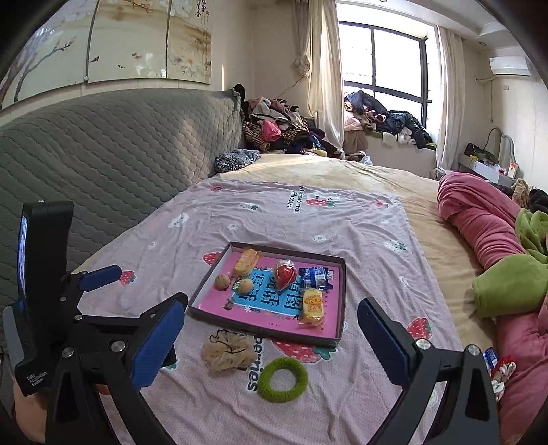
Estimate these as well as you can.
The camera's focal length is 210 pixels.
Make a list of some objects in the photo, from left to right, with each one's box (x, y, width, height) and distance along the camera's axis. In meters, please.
1. pink blanket: [79, 177, 383, 268]; 0.250 m
2. pink shallow box: [188, 242, 158, 105]; 0.411 m
3. beige scrunchie: [201, 329, 56, 43]; 0.295 m
4. yellow packaged snack: [233, 249, 26, 28]; 0.509 m
5. clothes pile: [234, 84, 110, 75]; 1.670 m
6. green fuzzy hair tie: [258, 357, 50, 46]; 0.255 m
7. red wrapped snack: [273, 260, 24, 31]; 0.440 m
8. blue snack packet: [299, 267, 34, 24]; 0.450 m
9. yellow packaged snack: [302, 289, 22, 37]; 0.382 m
10. clothes pile: [344, 90, 90, 59]; 2.228 m

